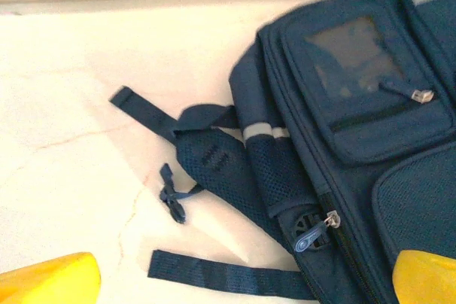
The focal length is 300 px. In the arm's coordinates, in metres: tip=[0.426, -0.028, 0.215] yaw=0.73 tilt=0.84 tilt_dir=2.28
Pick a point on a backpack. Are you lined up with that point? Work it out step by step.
Backpack: pixel (354, 165)
Where the gripper would land if it went straight down: (243, 269)
Offset right in the picture ≈ 0.093 m
Offset up in the picture ≈ 0.079 m
Picture right, in the arm's axes = (cos(yaw), sin(yaw)) = (cos(0.73), sin(0.73)) = (0.745, 0.667)
Picture up, in the arm's axes = (-sin(yaw), cos(yaw)) = (-0.667, 0.745)
Move = offset right × picture right + offset up × picture up = 0.093 × (0.745, 0.667) + 0.079 × (-0.667, 0.745) = (0.017, 0.121) m
Target = tip + move = (0.426, -0.028) + (0.017, 0.121) = (0.443, 0.093) m
Distance to move = √(0.017² + 0.121²) = 0.122 m
Lined up (within 0.02 m)? 0.122 ≥ 0.02, so no
